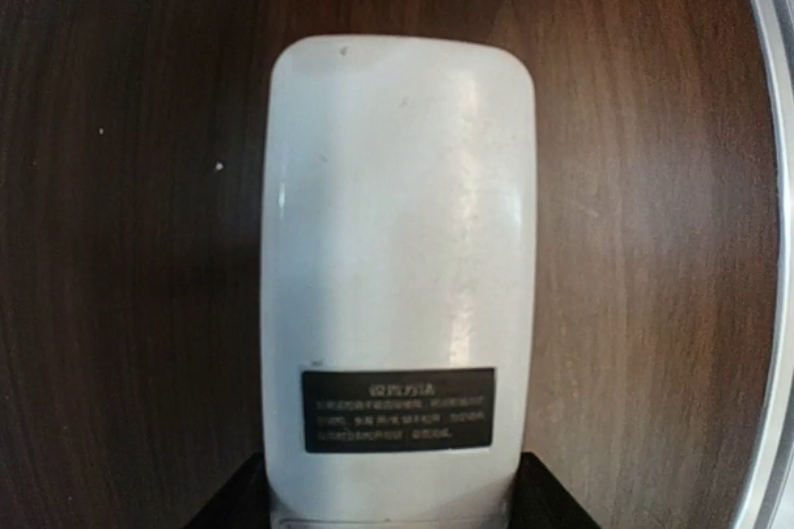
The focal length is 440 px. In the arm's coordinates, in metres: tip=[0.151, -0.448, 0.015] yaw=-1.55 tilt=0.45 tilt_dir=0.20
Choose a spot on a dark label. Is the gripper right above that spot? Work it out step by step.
Dark label: pixel (368, 411)
Going straight down, the gripper lands at: (391, 477)
Error right in the image ~ -0.003 m
Error up in the image ~ 0.022 m
Image right, in the arm's axes = (cos(yaw), sin(yaw)) = (cos(-1.55), sin(-1.55)) = (0.021, -1.000)
Image up, in the arm's axes = (-sin(yaw), cos(yaw)) = (1.000, 0.021)
Move = error right * image right + error up * image up = -0.003 * (0.021, -1.000) + 0.022 * (1.000, 0.021) = (0.022, 0.003) m
Target = tip + move = (0.151, -0.448) + (0.022, 0.003) = (0.173, -0.445) m
Length of the move = sqrt(0.022**2 + 0.003**2) = 0.022 m
Lined up (within 0.02 m)? 0.022 >= 0.02, so no
